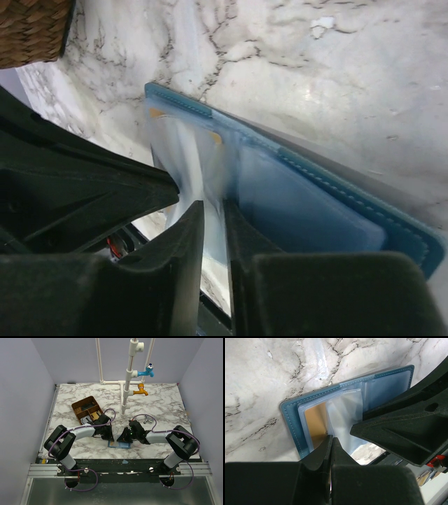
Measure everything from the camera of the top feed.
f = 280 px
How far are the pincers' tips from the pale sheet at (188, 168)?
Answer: 1.0 inches
